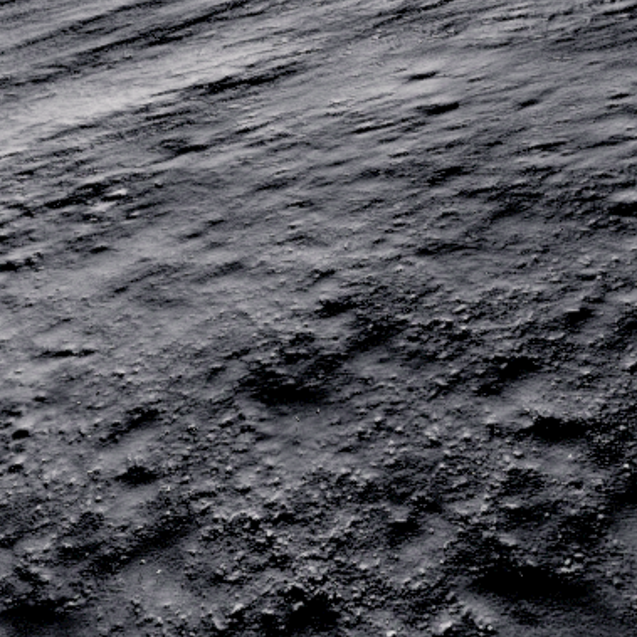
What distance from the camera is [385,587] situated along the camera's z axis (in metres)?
6.30

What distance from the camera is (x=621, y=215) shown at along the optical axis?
9368mm

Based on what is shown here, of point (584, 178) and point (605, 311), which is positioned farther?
point (584, 178)

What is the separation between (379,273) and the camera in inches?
397

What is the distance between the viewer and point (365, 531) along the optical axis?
267 inches

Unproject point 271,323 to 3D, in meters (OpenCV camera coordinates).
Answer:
(-0.85, 0.05, 9.82)

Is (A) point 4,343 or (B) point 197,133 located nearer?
(A) point 4,343

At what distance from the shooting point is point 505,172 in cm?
1134

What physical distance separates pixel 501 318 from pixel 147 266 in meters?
8.06

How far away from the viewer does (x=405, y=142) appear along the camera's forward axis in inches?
538

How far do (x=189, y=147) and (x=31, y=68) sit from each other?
1123 inches

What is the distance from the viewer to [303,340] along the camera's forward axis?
30.4 ft

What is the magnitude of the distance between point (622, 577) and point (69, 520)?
695 cm

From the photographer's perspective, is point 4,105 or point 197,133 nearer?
point 197,133

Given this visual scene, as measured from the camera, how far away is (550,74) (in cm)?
1404

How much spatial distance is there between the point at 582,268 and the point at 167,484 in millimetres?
7297

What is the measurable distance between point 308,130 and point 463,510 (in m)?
12.8

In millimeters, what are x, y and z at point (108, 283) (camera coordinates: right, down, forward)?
(-4819, -866, 12366)

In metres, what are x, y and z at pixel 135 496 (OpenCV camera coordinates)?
(-2.59, 2.48, 7.92)

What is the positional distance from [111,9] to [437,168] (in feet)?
168

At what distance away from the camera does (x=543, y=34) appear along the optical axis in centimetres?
1628

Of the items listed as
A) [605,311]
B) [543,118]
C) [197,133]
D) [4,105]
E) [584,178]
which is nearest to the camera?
[605,311]

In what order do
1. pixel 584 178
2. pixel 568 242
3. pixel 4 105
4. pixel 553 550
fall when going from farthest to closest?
1. pixel 4 105
2. pixel 584 178
3. pixel 568 242
4. pixel 553 550
